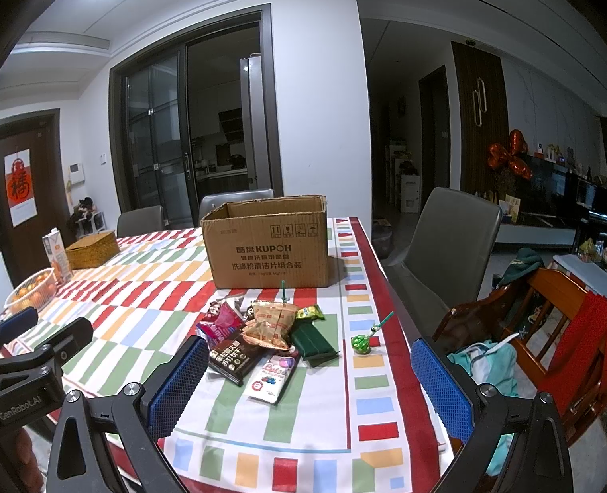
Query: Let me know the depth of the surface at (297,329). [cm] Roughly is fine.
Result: 33 centimetres
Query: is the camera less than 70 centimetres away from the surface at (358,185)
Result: Nope
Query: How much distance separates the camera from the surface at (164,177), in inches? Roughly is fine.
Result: 70 inches
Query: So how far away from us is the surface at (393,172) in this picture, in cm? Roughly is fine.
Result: 366 centimetres
